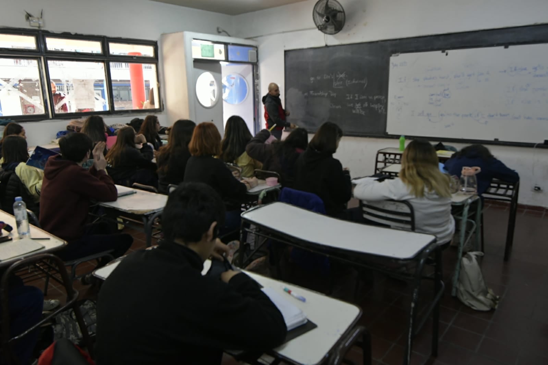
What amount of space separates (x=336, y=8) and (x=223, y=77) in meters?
2.61

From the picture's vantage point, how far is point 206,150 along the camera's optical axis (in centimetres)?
268

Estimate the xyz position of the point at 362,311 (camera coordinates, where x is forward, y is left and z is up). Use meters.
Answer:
(1.25, -0.30, -0.43)

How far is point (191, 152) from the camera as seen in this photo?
273cm

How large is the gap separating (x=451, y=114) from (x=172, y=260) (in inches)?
191

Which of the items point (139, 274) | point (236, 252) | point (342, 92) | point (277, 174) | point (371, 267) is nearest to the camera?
point (139, 274)

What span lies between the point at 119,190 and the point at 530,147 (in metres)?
4.54

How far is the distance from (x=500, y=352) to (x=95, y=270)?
2.09m

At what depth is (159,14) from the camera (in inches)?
241

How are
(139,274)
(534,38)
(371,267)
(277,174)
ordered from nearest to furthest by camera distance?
(139,274)
(371,267)
(277,174)
(534,38)

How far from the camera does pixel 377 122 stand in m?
5.68

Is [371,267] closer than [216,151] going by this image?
Yes

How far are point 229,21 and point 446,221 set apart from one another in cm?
643

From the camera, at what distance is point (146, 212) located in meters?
2.38

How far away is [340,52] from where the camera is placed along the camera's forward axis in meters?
5.89

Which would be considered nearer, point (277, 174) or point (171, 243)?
point (171, 243)

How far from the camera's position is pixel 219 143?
2732 mm

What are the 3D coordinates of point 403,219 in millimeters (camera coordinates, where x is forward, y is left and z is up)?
(2205, -766, -222)

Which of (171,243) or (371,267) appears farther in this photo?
(371,267)

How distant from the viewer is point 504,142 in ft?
15.0

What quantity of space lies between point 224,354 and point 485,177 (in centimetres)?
237

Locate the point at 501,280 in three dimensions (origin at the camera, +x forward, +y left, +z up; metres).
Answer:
(2.79, -1.70, -0.73)

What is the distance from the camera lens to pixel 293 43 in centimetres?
650
